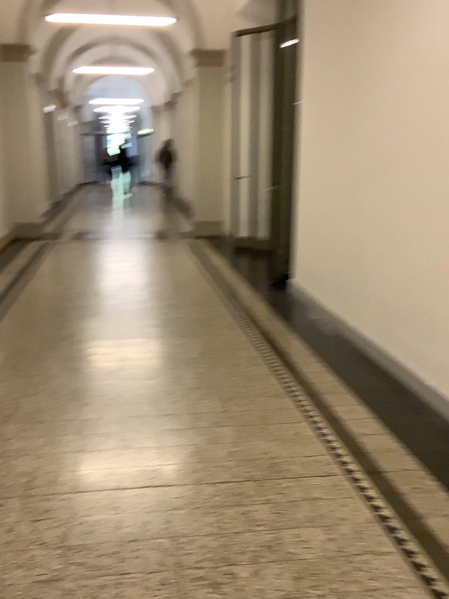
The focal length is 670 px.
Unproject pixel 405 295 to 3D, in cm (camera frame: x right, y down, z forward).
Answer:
(115, -2, 424)

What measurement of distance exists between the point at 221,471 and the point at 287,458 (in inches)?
13.4

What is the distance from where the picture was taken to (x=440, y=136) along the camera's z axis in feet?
12.2

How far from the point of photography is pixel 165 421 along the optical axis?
360cm

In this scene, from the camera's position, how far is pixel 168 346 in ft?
16.1

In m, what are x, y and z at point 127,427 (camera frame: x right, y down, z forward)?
(-0.51, 0.68, 3.51)

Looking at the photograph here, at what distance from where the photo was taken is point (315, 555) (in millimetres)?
2398

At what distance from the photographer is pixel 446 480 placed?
2.95 meters

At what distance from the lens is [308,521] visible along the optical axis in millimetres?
2621

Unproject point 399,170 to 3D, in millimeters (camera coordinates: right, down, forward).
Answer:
(1121, -821, 4281)

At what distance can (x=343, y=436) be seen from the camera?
134 inches

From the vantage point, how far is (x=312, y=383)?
4.17 meters

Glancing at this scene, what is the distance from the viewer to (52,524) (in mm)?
2586

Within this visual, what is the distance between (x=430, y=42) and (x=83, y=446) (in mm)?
2917

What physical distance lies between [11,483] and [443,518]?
5.97 feet

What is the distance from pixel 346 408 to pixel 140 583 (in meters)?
1.86
